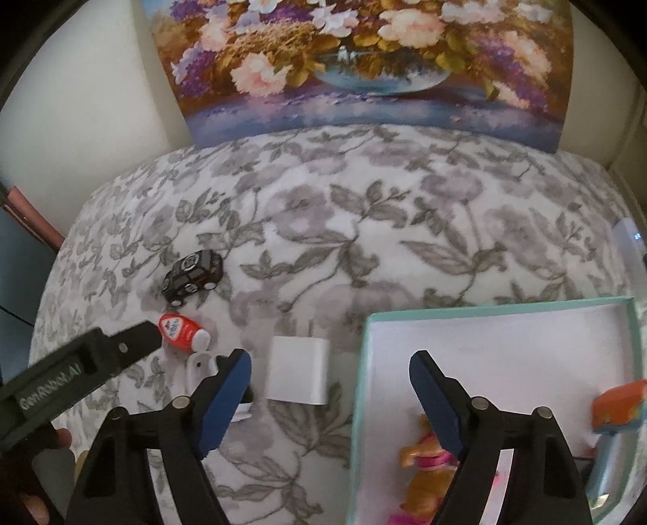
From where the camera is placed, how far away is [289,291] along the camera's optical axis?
19.6cm

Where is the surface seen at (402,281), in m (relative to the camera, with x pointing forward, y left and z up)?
(0.183, -0.056, 0.002)

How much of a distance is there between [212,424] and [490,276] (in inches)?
8.14

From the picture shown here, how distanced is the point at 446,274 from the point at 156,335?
8.12 inches

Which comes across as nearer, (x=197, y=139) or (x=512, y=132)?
(x=512, y=132)

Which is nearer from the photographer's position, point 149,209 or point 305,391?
point 305,391

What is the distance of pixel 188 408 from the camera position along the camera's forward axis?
0.065 m

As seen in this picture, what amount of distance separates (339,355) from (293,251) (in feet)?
0.313

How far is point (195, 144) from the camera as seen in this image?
1.084 feet

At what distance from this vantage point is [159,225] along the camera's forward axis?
0.271 meters

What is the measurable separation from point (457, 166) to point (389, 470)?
11.44 inches

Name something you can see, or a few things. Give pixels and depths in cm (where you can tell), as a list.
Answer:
- flower painting (363, 60)
- teal box (497, 313): 13.7 cm
- orange block (616, 405)
- white smartwatch (202, 369)
- black toy car (193, 275): 19.5 cm
- white charger plug (297, 373): 14.4 cm

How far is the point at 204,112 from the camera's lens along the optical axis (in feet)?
0.924

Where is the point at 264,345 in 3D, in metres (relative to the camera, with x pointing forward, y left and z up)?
(0.181, 0.048, -0.047)

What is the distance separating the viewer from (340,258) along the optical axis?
0.200 m

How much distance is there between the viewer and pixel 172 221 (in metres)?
0.267

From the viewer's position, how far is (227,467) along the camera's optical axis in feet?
0.467

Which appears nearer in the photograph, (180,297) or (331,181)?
(180,297)
